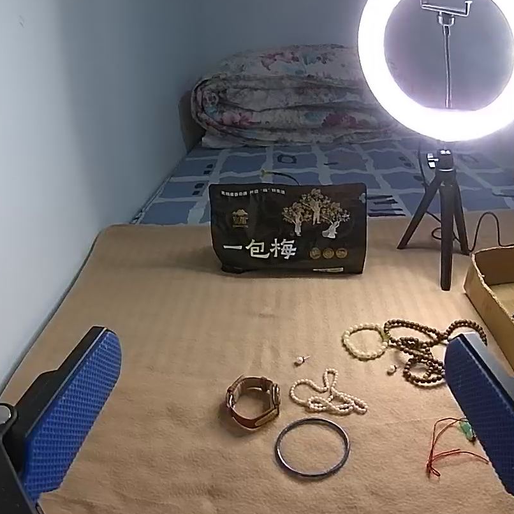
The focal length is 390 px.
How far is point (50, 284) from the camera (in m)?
0.539
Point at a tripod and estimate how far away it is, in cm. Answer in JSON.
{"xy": [446, 193], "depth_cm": 55.0}
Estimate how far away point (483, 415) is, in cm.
8.0
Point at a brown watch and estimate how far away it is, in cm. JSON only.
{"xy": [254, 401], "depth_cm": 39.2}
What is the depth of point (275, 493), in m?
0.291
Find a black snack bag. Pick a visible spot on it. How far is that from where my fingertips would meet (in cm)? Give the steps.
Where the fingertips would meet: at (277, 324), depth ≈ 13.1 cm
Black snack bag: at (289, 231), depth ≈ 58.9 cm
Forward = object depth − fingertip depth = 58.9 − 13.1 = 45.8 cm
Right of the fingertips ≈ 1.7 cm
Down from the fingertips ≈ -2.1 cm
Straight-line distance = √(forward² + right² + down²) = √(45.8² + 1.7² + (-2.1)²) = 45.9 cm
